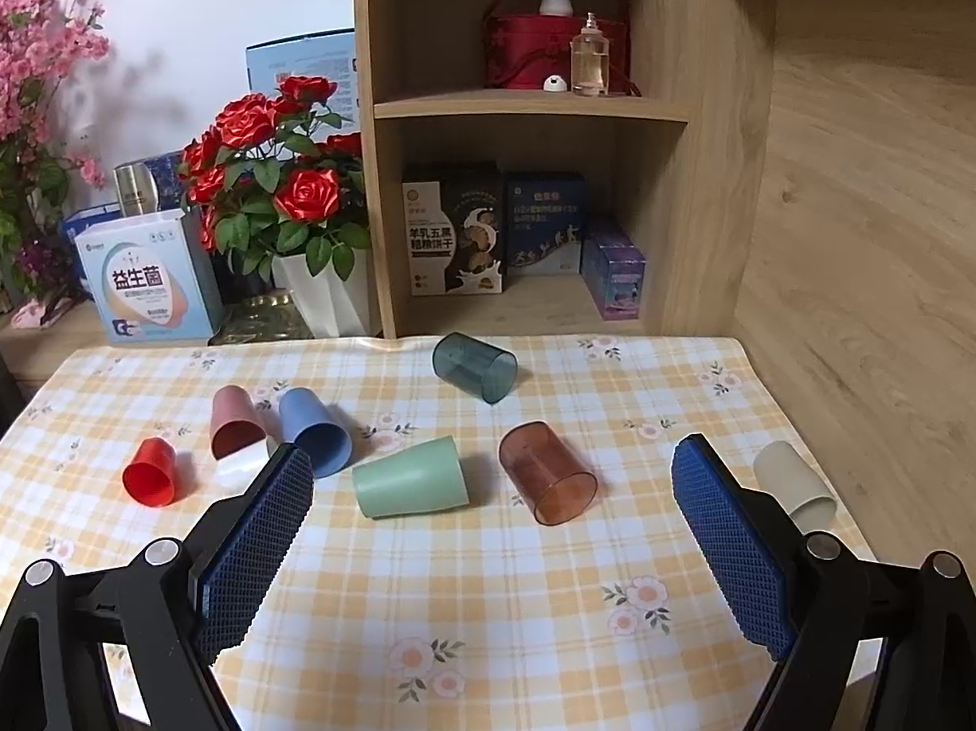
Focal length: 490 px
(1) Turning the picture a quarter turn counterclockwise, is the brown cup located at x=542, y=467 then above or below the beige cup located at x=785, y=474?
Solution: below
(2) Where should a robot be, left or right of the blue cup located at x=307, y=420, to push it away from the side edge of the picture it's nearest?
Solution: left
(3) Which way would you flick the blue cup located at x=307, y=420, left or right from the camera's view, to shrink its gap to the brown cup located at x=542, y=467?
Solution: right
